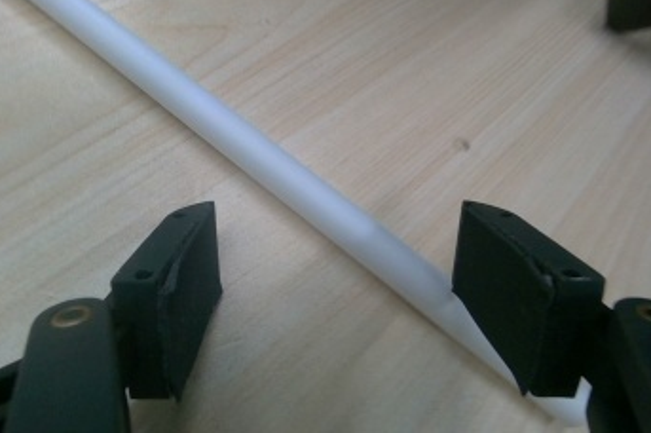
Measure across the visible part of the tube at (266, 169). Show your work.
Actual size ≈ 1.2 cm
Endpoints: (257, 181), (282, 150)
Apparent size = √((282 - 257)² + (181 - 150)²) = 40 px
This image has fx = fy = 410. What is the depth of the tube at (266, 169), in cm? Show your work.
Depth = focal length × actual size / apparent size = 410 × 1.2 / 40 = 12.3 cm
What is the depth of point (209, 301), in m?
0.090
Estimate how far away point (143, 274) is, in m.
0.067
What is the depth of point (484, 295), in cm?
8.5
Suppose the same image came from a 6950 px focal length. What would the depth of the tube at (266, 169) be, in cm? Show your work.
Depth = focal length × actual size / apparent size = 6950 × 1.2 / 40 = 208.5 cm
